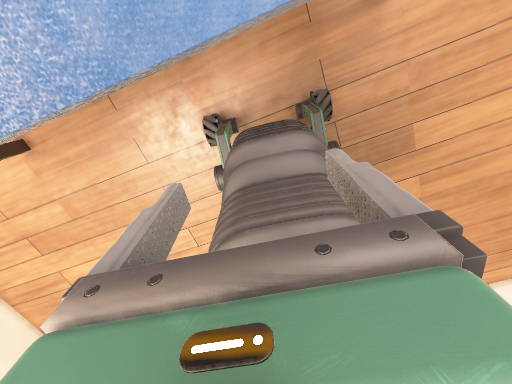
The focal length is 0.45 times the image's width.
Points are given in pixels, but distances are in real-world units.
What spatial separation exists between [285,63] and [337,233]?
3.115 ft

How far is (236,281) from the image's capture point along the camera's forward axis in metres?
0.064

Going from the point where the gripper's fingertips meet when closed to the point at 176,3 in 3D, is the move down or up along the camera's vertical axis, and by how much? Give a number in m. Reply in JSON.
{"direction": "up", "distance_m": 0.170}

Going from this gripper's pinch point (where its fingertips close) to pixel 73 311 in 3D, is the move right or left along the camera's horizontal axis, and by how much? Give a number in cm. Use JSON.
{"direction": "left", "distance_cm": 5.0}

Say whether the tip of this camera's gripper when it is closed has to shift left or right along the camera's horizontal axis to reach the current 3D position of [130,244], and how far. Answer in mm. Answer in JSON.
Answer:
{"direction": "left", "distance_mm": 60}

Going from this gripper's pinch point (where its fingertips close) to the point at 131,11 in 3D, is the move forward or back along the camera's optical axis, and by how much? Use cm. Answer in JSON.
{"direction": "forward", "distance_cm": 4.4}

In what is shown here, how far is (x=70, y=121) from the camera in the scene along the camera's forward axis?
974mm

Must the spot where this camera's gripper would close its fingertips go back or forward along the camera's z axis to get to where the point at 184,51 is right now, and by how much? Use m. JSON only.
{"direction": "forward", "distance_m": 0.059}

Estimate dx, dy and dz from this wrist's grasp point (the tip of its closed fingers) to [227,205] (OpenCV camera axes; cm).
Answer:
(-5.3, 3.4, 26.5)

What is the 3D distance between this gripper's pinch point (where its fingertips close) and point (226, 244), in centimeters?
18.9

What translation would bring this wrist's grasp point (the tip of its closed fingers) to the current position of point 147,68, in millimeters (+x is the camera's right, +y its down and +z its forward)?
(-113, -121, 65)

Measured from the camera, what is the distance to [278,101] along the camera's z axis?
0.939m

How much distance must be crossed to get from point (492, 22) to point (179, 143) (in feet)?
3.990

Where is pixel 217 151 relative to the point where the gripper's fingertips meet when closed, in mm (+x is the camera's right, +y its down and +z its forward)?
(-164, -165, 840)

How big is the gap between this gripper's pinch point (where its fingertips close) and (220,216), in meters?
0.257

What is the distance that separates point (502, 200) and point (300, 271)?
5.108ft

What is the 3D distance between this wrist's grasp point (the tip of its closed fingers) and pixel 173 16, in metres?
0.185

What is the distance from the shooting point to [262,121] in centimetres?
97.2

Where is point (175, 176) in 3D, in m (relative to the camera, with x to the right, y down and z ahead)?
(-0.361, -0.070, 1.075)

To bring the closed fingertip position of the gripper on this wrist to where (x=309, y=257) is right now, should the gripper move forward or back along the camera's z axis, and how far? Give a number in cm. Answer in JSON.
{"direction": "back", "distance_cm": 12.0}
